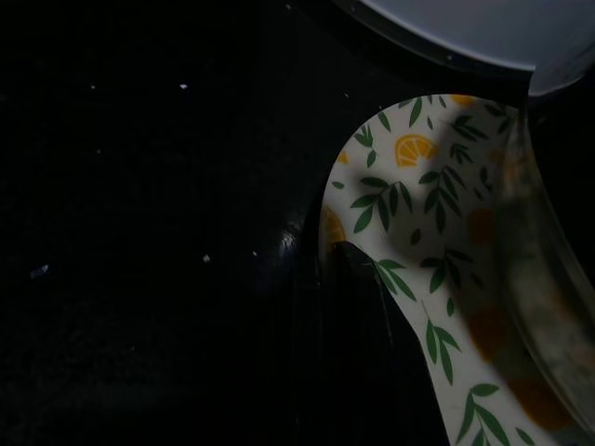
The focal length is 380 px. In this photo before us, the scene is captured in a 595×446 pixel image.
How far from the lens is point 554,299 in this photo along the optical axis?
0.299 feet

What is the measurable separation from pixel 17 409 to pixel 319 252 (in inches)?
3.32

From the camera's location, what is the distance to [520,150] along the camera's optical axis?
112 mm

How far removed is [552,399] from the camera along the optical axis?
10.6cm

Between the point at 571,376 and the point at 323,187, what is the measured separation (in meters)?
0.085

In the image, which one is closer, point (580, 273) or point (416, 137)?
point (580, 273)

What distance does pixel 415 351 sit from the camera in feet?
0.220

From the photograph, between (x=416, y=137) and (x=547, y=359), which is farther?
(x=416, y=137)

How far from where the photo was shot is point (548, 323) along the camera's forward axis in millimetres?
94

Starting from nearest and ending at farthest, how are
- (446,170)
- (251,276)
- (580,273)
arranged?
(580,273) → (251,276) → (446,170)

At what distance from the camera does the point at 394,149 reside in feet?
0.453

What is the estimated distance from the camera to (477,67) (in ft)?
0.573

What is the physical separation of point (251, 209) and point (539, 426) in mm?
108

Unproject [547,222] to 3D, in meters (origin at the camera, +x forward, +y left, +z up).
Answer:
(0.092, -0.062, -0.002)

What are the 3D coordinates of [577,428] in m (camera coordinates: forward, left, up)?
(0.105, -0.079, -0.060)

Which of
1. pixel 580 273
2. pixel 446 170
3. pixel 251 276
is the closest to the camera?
pixel 580 273

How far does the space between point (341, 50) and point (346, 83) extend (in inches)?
0.64

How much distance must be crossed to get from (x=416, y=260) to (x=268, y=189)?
58 millimetres

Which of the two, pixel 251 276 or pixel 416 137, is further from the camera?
pixel 416 137

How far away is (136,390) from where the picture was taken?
3.90 inches

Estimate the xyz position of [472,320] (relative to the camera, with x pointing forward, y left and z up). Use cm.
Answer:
(11.6, -5.4, -3.2)

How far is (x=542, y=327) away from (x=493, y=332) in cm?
1.9

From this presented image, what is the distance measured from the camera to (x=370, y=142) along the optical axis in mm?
136
